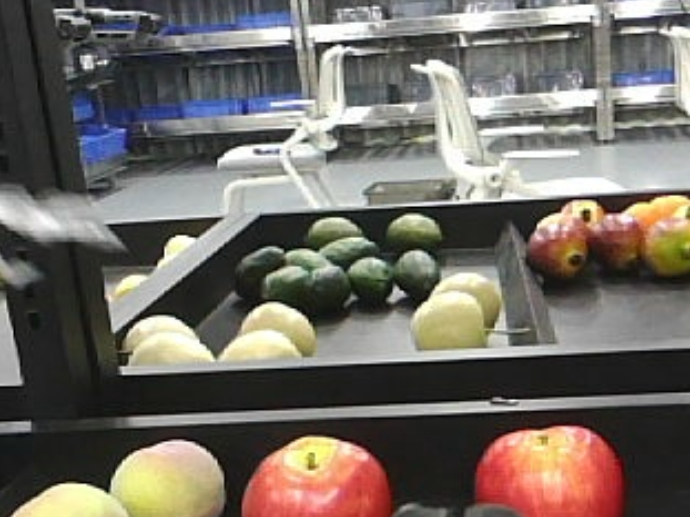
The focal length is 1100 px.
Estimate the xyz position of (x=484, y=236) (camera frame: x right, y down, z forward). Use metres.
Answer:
(0.204, -0.032, 1.604)

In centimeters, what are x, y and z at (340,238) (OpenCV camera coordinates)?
(-0.7, -2.7, 155.9)

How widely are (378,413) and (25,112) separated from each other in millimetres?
345

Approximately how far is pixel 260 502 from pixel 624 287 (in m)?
0.756

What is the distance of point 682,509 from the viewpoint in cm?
76.2

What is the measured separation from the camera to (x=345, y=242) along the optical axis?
147.5 centimetres

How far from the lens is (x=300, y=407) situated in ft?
3.089

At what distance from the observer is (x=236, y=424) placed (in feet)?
2.755

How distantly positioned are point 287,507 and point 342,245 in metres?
0.794

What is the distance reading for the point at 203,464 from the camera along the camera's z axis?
2.633 feet

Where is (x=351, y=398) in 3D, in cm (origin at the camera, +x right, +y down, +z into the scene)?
(0.5, 12.0, 93.3)

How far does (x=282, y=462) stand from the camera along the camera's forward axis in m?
0.723

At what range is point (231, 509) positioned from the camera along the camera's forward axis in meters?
0.843

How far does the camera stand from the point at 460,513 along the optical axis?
2.652ft

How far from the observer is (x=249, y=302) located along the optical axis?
1.407 metres

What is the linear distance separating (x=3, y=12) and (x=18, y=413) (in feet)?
1.149

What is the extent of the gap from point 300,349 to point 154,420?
0.838ft

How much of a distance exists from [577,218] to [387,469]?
0.684 m
